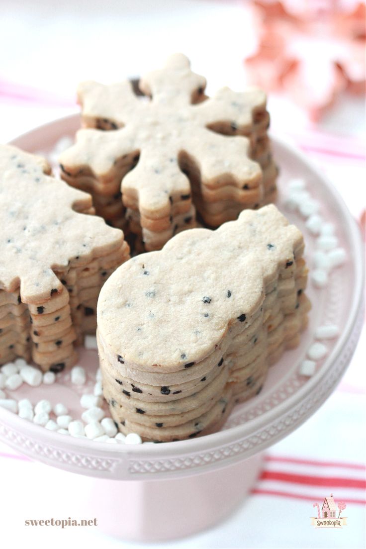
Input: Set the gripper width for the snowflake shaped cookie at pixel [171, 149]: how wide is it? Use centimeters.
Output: My estimate is 8.6 cm.
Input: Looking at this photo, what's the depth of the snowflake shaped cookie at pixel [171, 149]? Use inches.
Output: Looks like 18.6 in.
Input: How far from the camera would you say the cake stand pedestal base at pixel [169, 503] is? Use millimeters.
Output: I'd estimate 496 mm.
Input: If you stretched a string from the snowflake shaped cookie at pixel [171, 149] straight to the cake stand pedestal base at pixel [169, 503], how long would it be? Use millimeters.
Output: The distance is about 152 mm.
